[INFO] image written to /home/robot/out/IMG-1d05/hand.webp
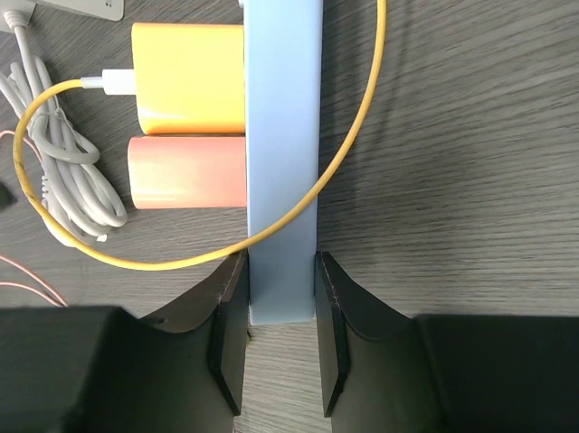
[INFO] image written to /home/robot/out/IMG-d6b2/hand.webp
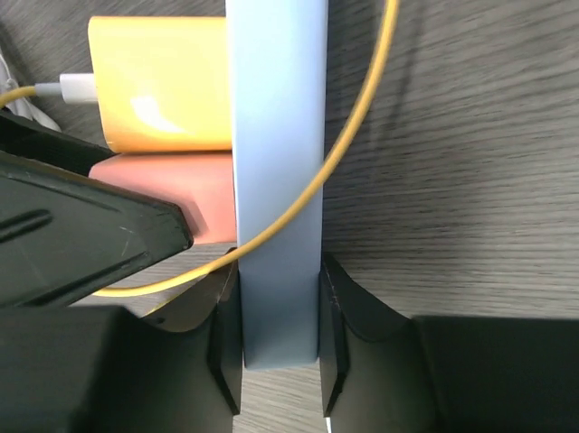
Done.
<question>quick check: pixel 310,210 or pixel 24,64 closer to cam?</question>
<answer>Pixel 310,210</answer>
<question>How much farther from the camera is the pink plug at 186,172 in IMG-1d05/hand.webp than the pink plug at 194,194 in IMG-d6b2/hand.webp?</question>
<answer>27 millimetres</answer>
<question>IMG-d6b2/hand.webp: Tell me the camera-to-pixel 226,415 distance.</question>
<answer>94 millimetres</answer>
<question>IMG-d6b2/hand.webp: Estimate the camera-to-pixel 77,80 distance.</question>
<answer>119 millimetres</answer>
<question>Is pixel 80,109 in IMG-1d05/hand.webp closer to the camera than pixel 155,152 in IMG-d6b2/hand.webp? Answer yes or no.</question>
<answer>No</answer>
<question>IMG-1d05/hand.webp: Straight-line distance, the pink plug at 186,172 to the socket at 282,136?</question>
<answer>40 millimetres</answer>
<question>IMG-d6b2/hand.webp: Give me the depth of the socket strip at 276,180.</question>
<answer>104 millimetres</answer>
